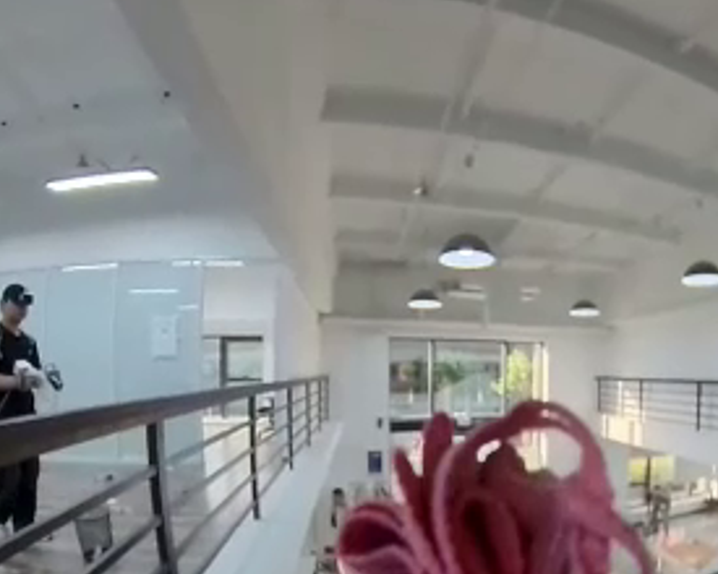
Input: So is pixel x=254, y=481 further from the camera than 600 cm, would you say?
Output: no
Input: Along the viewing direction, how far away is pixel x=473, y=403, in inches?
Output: Roughly 279.3 in.
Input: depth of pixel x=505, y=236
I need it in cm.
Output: 624.1 cm or so.
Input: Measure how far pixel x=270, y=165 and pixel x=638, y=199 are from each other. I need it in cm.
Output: Just about 484.5 cm.
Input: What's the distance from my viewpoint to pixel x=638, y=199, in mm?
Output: The camera is 4626 mm from pixel x=638, y=199.
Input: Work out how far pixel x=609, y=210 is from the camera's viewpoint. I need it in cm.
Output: About 504.8 cm.
